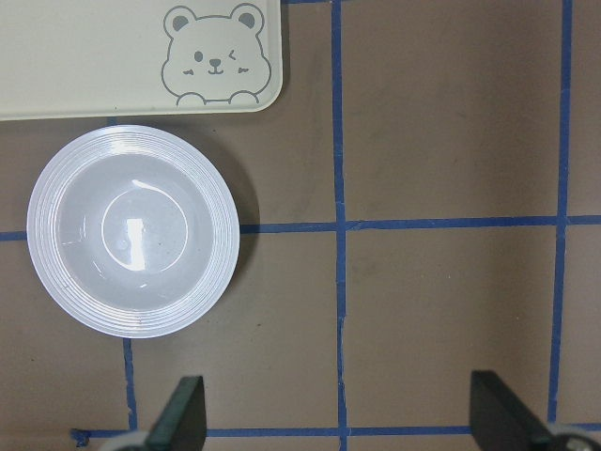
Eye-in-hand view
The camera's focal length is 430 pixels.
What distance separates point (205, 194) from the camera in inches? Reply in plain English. 17.4 inches or so.
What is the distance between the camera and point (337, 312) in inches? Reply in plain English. Estimated at 19.2 inches.
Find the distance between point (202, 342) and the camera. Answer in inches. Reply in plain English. The depth is 19.5 inches.
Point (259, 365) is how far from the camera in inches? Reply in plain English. 19.5 inches or so.
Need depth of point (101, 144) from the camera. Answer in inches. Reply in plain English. Roughly 17.3 inches from the viewpoint.
